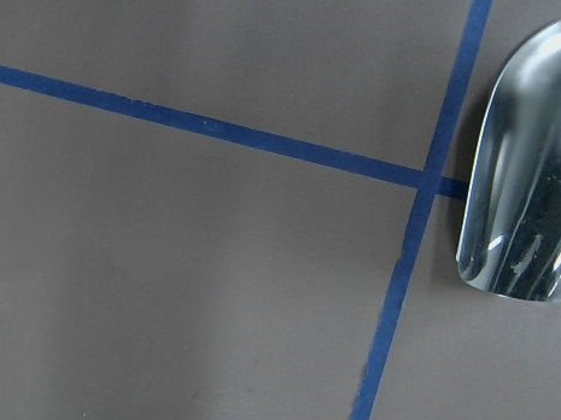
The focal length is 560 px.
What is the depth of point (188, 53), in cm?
31.1
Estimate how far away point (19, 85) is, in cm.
31.9
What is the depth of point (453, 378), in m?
0.309
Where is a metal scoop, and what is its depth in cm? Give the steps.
Position in the image: (527, 175)
Edges: (521, 44), (521, 298)
Size in pixels = 298 - 44 = 254 px
Physical size ~ 12.9 cm
Depth = focal length * physical size / size in pixels = 560 * 12.9 / 254 = 28.4 cm
